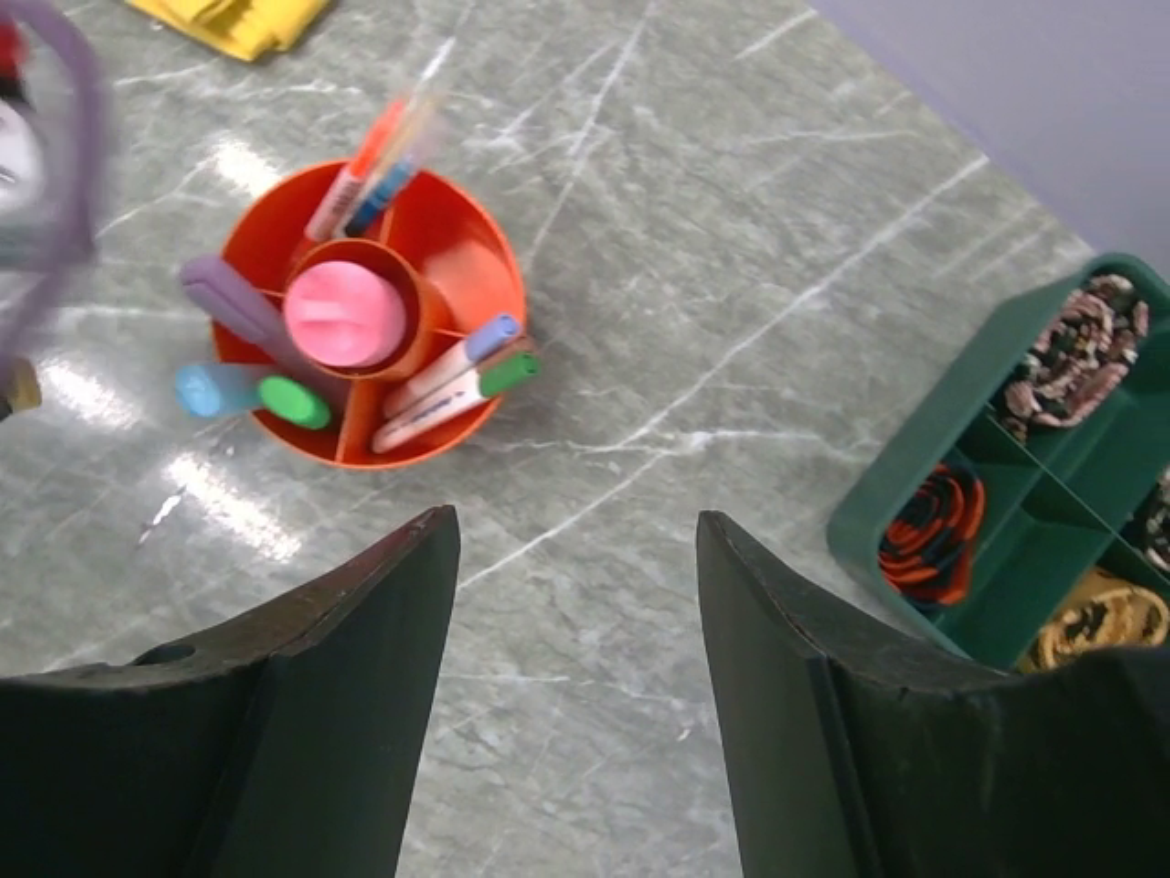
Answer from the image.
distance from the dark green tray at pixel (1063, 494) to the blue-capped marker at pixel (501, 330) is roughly 33.9 cm
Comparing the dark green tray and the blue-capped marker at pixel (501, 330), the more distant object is the dark green tray.
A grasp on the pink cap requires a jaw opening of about 4.8 cm.
